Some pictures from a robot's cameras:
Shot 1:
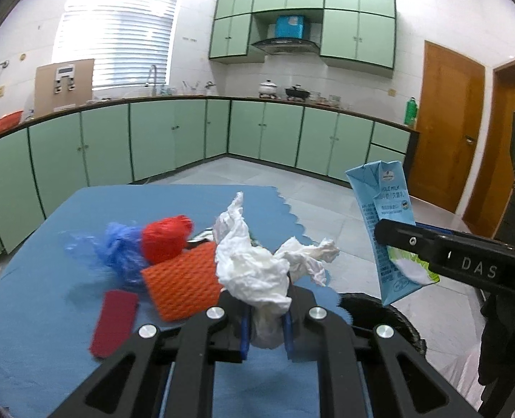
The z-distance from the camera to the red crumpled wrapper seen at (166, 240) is 8.3 in.
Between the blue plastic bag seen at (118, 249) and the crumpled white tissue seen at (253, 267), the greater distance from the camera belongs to the blue plastic bag.
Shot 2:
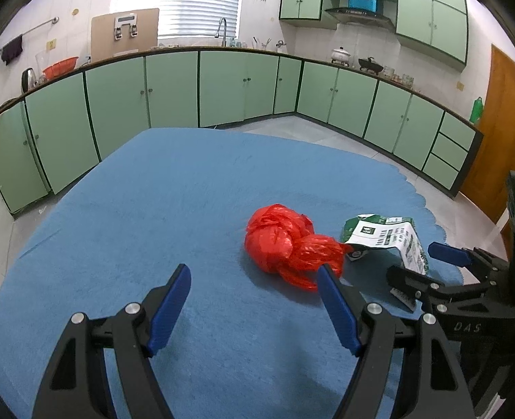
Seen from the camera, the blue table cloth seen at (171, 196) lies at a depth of 9.3 in.
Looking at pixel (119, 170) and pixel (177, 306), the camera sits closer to pixel (177, 306).
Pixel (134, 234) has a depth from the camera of 7.3 in.
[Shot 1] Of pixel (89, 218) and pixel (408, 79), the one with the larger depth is pixel (408, 79).
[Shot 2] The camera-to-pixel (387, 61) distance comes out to 64.0 in.
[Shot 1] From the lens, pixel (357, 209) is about 66.7 in away.
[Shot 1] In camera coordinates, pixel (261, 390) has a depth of 5.6 in.
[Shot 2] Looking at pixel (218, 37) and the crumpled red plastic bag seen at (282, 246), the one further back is pixel (218, 37).
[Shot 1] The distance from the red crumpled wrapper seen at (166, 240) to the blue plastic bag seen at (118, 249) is 2.6 in.
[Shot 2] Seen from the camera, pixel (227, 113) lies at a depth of 68.4 in.
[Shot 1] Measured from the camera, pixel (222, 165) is 94.1 in away.
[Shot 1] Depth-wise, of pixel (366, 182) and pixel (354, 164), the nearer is pixel (366, 182).
